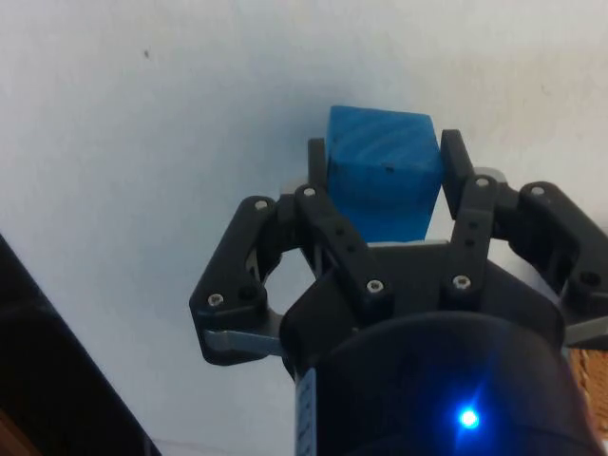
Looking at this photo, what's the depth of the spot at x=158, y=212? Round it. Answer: roughly 16 inches
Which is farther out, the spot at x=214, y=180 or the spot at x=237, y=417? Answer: the spot at x=237, y=417
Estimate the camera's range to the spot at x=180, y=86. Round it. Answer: roughly 14 inches
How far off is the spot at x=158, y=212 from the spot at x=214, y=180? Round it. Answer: roughly 2 inches
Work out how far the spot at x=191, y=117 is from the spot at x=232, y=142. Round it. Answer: roughly 1 inch
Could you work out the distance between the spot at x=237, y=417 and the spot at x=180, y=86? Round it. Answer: roughly 14 inches
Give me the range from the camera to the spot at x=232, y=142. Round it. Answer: roughly 15 inches
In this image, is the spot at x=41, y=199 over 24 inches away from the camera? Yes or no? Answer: no
